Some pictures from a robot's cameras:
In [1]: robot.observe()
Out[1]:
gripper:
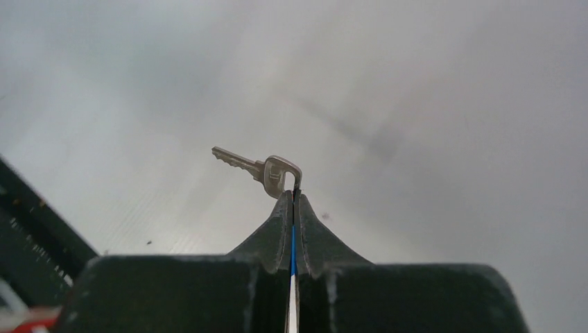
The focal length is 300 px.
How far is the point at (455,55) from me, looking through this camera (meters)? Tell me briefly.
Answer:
Approximately 0.282m.
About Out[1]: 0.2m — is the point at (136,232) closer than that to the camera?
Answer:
Nope
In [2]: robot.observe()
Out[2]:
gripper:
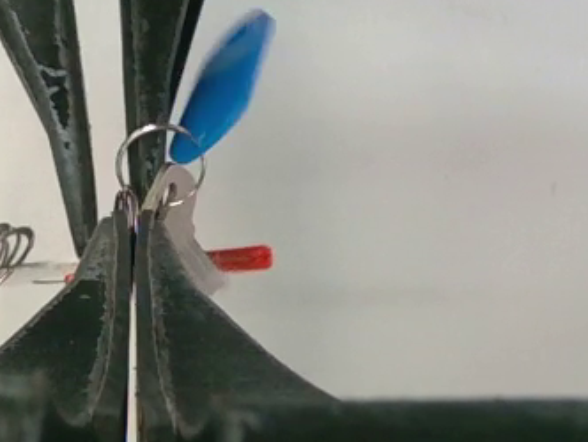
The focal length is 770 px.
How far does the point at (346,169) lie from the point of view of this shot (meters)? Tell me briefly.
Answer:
Depth: 0.615m.
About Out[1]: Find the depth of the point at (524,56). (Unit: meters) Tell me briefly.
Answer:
Looks like 0.272m.
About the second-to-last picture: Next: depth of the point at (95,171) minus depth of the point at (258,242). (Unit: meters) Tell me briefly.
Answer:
It's 0.229m deeper.
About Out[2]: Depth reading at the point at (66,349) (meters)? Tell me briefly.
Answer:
It's roughly 0.083m from the lens.
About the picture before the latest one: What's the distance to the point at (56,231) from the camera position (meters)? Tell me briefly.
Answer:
0.312m.
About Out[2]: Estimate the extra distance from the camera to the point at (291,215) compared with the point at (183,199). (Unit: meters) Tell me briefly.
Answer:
Roughly 0.429m.
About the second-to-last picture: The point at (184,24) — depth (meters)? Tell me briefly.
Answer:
That's 0.335m.
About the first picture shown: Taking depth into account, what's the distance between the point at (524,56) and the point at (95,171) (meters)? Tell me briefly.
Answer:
The distance is about 0.439m.
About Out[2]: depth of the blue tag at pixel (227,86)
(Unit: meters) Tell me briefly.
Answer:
Close to 0.155m.
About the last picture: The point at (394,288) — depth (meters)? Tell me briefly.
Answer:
Somewhere near 0.627m.
